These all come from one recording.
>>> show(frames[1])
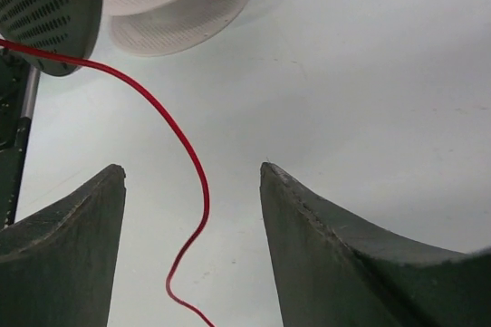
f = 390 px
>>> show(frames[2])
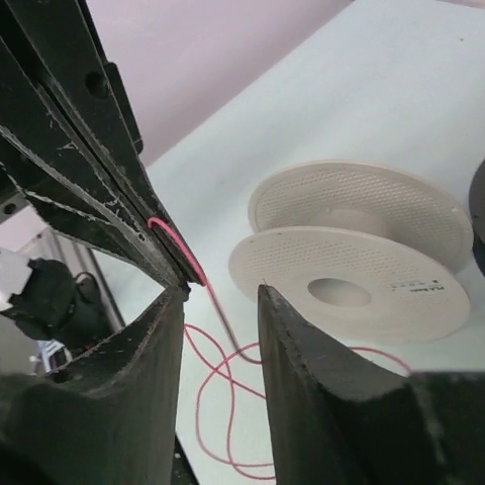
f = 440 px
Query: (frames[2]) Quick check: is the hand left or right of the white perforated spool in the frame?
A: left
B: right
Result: A
